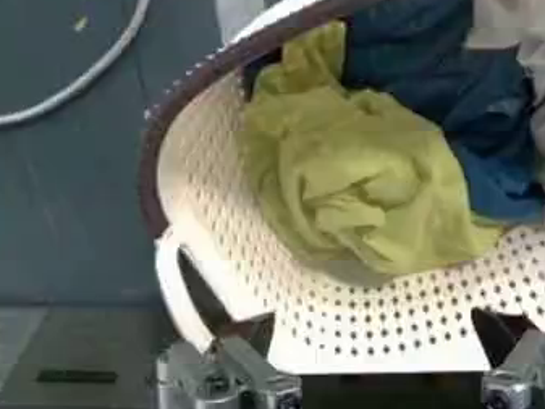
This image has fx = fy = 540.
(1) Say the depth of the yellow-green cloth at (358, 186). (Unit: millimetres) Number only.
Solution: 434
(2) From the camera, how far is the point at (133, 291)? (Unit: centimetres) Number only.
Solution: 73.9
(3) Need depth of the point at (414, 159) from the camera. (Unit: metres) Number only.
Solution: 0.429
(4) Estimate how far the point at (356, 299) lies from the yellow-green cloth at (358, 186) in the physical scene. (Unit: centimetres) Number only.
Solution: 10.1
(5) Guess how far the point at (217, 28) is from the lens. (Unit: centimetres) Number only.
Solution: 56.3
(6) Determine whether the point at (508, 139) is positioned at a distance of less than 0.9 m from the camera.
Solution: Yes
